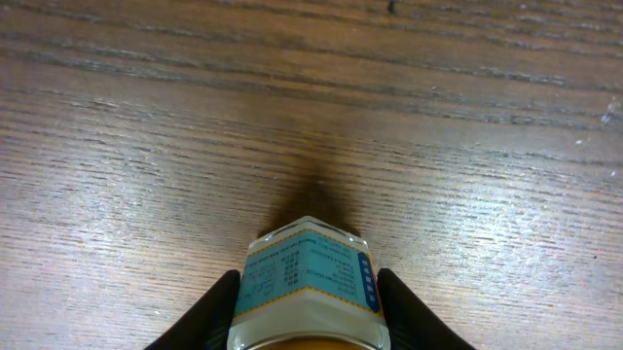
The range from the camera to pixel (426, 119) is 0.090 m.
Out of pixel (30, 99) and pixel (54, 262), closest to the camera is pixel (30, 99).
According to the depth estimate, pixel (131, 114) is 0.089 m from the camera.
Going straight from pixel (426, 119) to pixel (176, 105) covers 0.070 m.
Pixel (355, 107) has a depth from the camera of 0.088 m.
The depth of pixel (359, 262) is 0.094 m.
